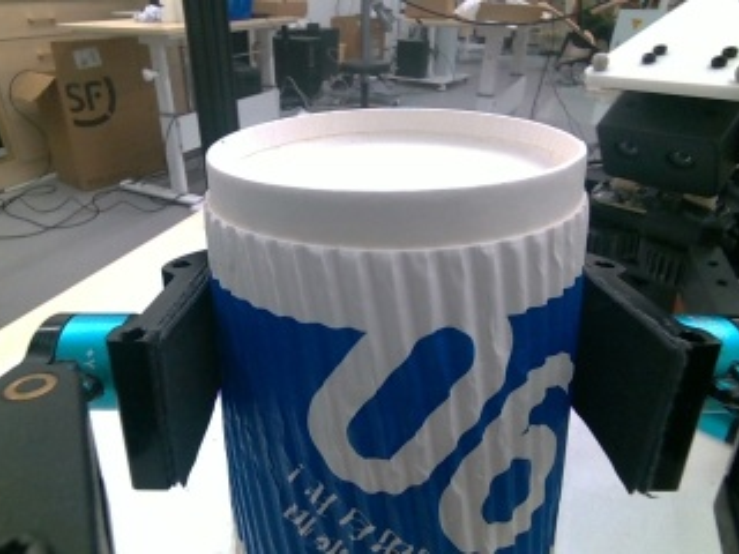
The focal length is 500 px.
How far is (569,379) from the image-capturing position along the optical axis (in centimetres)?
8.5

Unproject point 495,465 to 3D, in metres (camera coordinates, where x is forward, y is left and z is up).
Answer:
(0.076, -0.019, -0.028)

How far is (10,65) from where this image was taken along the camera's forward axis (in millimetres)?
2231

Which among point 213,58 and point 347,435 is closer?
point 347,435

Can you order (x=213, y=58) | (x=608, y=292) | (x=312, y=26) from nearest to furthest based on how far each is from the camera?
1. (x=608, y=292)
2. (x=213, y=58)
3. (x=312, y=26)

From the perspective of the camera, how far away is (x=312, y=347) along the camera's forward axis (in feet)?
0.23

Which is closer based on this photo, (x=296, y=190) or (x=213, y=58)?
(x=296, y=190)

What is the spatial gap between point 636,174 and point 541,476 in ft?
0.47

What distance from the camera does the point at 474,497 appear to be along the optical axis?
0.08m

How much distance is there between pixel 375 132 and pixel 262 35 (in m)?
2.71

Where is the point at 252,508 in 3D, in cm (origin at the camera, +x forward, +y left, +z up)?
(8.6, 2.0, -4.0)

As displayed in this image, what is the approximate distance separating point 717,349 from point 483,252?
0.04m

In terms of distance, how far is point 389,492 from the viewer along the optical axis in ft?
0.24

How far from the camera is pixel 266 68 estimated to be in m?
2.59

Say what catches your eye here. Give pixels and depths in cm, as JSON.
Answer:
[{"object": "cup", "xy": [396, 335], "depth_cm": 6.6}]

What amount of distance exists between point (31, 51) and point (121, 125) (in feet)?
1.81

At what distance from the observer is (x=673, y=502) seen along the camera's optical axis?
30.3 cm

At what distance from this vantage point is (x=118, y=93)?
7.504 ft
